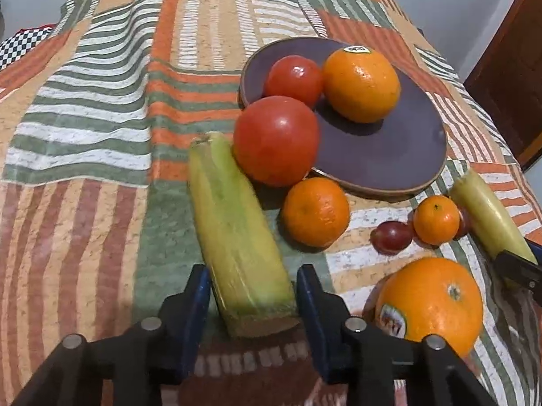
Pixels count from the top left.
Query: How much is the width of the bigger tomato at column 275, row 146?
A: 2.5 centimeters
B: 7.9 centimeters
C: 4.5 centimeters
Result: C
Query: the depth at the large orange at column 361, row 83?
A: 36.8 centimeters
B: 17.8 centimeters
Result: B
